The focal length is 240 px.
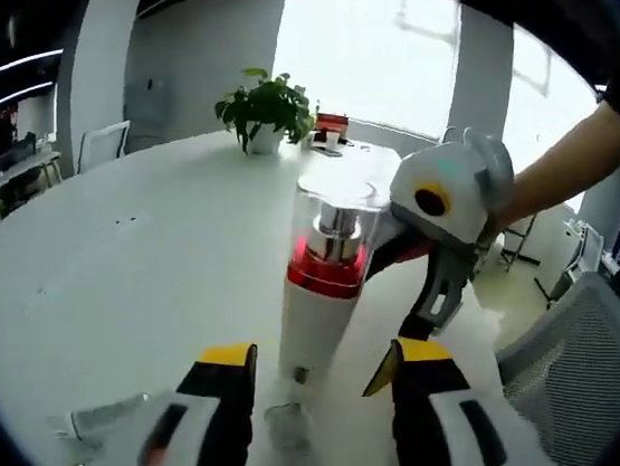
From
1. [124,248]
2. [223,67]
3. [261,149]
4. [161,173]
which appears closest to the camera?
[124,248]

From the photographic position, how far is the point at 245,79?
80.51 inches

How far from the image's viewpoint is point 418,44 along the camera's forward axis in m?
1.57

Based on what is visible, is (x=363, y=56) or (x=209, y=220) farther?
(x=363, y=56)

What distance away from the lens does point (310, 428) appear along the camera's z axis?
137 mm

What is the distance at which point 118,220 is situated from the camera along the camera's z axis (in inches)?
13.21

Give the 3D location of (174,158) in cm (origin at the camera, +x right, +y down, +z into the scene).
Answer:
(-48.5, -26.7, 71.5)

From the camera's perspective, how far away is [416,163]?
0.14 meters

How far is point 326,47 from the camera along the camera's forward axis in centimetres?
179.9

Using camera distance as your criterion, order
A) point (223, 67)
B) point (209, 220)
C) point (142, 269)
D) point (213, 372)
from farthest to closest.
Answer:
point (223, 67) > point (209, 220) > point (142, 269) > point (213, 372)

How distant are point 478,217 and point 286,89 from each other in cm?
84.5

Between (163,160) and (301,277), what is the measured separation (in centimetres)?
81.9

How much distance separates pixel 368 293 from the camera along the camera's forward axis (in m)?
0.28

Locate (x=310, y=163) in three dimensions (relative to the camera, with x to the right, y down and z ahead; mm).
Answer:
(-1, -245, 811)

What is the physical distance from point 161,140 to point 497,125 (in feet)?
12.91

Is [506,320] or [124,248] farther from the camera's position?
[506,320]

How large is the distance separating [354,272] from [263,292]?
0.18 meters

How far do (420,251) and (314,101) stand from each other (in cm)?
233.6

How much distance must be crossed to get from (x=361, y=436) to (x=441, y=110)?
8.321ft

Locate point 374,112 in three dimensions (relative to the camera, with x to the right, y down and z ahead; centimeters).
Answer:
(62.8, -118.8, 204.3)

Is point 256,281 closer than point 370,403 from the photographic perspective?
No

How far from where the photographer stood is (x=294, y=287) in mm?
111

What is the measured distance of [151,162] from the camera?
2.155 feet
